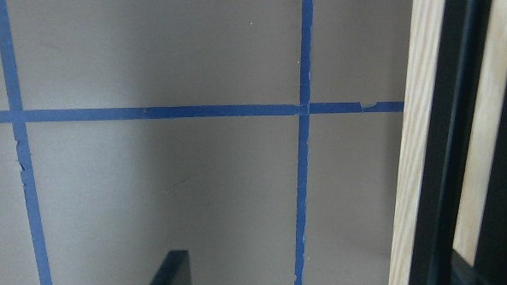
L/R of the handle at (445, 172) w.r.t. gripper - Right
